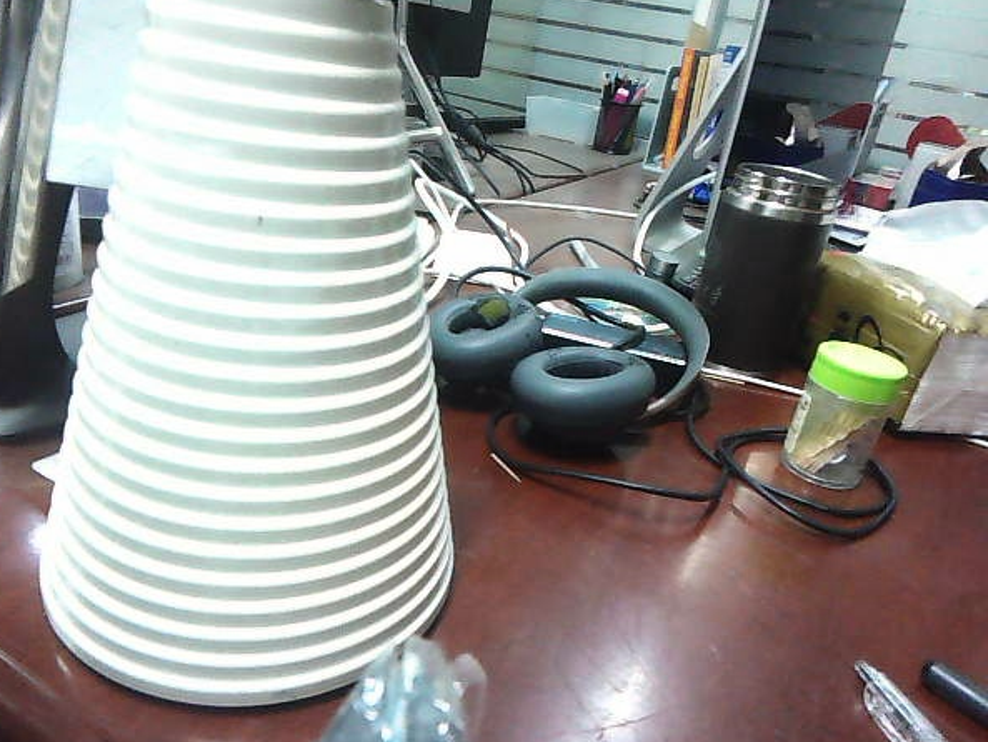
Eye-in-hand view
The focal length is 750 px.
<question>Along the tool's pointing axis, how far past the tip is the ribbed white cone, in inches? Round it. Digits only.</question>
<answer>6</answer>
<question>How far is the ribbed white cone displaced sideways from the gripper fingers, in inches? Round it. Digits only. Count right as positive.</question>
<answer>-2</answer>
